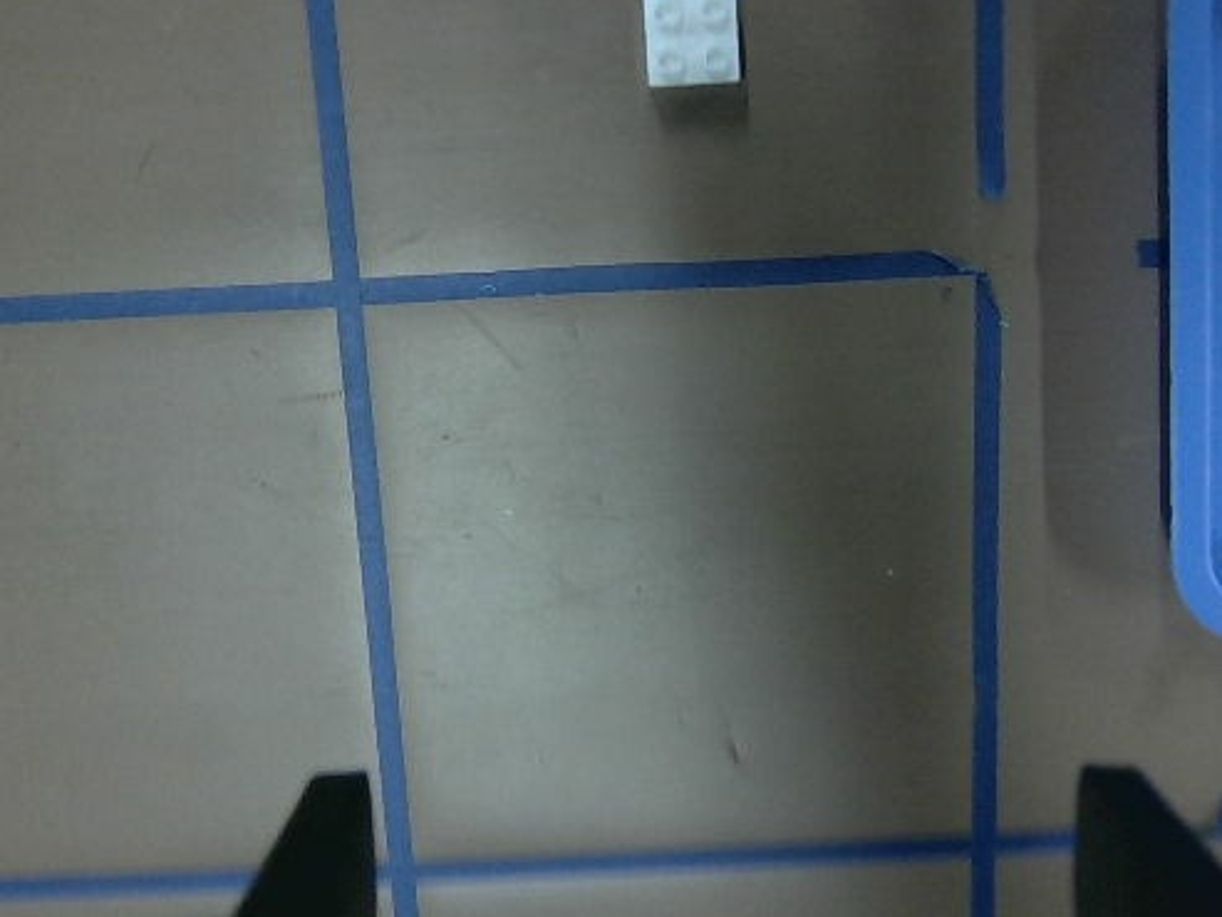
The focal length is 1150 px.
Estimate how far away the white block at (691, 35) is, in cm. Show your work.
True size ≈ 3.1 cm
Endpoints: (645, 38), (739, 33)
Size in pixels = sqrt((739 - 645)^2 + (38 - 33)^2) = 94 px
Depth = focal length * true size / size in pixels = 1150 * 3.1 / 94 = 37.9 cm
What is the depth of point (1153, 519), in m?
0.429
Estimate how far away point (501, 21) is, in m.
0.393
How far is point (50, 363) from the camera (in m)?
0.414
